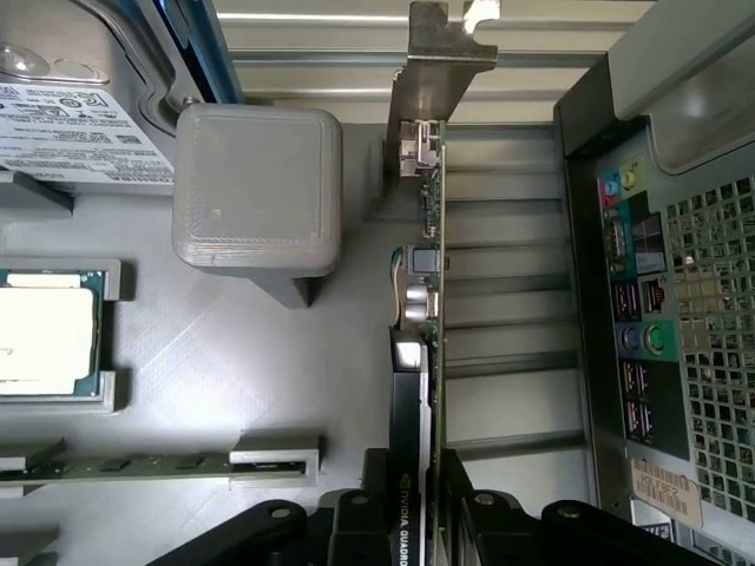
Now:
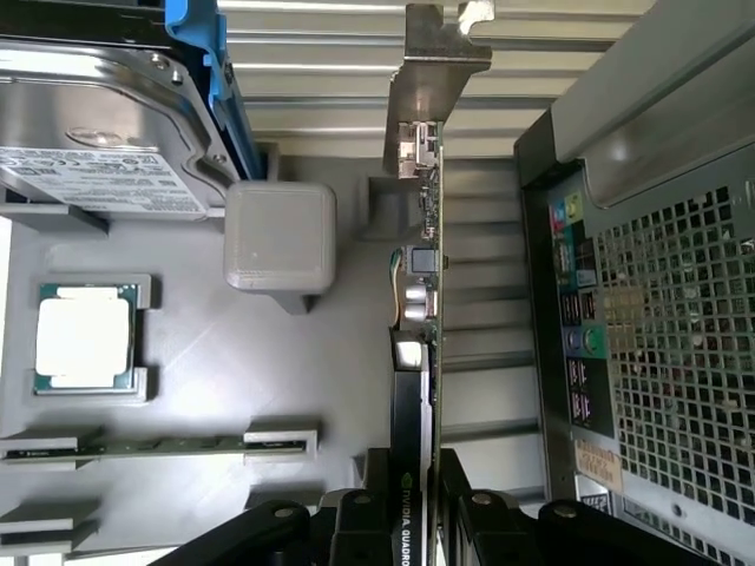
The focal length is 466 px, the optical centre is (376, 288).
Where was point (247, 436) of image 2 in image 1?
[234, 456]
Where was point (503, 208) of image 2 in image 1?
[539, 182]
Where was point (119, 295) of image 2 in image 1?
[82, 283]
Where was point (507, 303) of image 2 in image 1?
[545, 295]
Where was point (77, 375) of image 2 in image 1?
[30, 380]
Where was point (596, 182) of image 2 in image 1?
[665, 143]
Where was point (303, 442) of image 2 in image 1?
[302, 464]
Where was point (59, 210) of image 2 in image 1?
[2, 178]
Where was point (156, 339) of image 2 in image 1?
[128, 336]
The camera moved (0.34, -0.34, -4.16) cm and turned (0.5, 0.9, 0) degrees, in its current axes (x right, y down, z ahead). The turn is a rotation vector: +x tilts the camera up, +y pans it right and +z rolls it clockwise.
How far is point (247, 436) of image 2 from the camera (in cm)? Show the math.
Same point in image 1: (234, 456)
Lens distortion: small
Corrected for the turn = (234, 456) rotated by (-0.5, -0.9, 0) degrees = (225, 461)
Disparity in y = 461 - 436 = 25 px
Pixels from centre = 461 - 288 = 173 px
Depth = (focal length * move down - pixels from centre * move ahead) / disparity = (466 * (-0.34) - 173 * (-4.16)) / 25 = (-158.44 - (-719.68)) / 25 = 561.24 / 25 = 22.4 cm
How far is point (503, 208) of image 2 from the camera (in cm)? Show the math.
Same point in image 1: (539, 182)
Lens distortion: small
Corrected for the turn = (539, 182) rotated by (-0.5, -0.9, 0) degrees = (531, 187)
Disparity in x = 531 - 503 = 28 px
Pixels from centre = 531 - 376 = 155 px
Depth = (focal length * move right - pixels from centre * move ahead) / disparity = (466 * 0.34 - 155 * (-4.16)) / 28 = (158.44 - (-644.8)) / 28 = 803.24 / 28 = 28.7 cm
